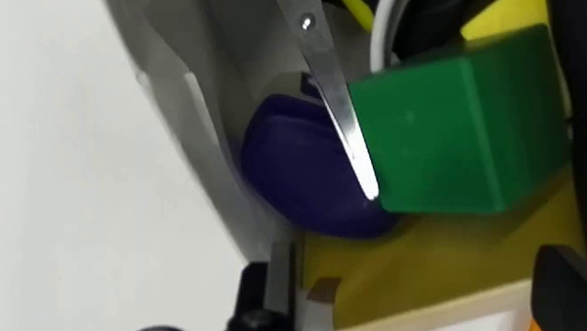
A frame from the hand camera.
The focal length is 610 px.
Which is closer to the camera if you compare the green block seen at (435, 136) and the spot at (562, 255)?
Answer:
Should be the spot at (562, 255).
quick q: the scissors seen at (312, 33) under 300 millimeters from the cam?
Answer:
yep
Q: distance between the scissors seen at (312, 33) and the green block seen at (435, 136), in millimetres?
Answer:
Close to 65 millimeters.
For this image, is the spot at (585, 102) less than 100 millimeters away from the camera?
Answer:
nope
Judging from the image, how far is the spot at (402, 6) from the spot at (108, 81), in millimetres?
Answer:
Close to 146 millimeters.
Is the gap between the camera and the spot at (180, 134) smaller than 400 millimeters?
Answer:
yep
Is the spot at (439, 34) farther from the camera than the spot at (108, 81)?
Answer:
nope
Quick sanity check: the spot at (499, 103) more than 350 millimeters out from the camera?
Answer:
nope
